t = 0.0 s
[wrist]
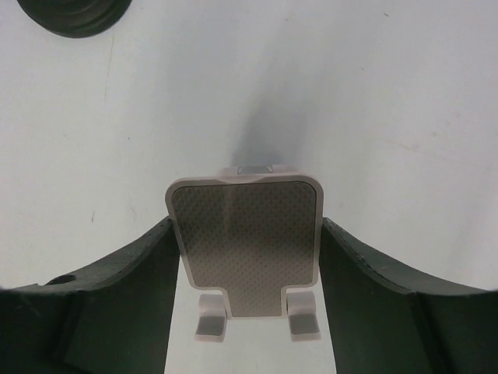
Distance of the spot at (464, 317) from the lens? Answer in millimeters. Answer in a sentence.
The spot at (464, 317) sits about 47 millimeters away.
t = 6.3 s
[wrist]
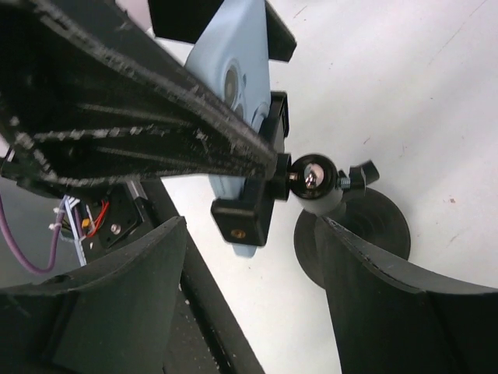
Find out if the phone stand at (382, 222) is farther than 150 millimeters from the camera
Yes.
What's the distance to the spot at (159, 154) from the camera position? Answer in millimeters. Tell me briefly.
Approximately 114 millimeters.
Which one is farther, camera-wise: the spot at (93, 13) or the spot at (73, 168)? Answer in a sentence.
The farther one is the spot at (73, 168).
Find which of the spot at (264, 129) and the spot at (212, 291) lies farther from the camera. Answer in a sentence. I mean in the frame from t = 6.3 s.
The more distant is the spot at (212, 291).
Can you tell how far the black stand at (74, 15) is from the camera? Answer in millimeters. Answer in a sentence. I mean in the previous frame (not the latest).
It's about 267 millimeters away.
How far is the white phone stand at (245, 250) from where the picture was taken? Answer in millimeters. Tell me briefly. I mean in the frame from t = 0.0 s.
Close to 140 millimeters.
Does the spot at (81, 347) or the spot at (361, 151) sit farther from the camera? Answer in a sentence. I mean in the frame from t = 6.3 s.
The spot at (361, 151) is the farther one.
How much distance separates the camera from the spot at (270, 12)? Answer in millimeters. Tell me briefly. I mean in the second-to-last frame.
About 272 millimeters.
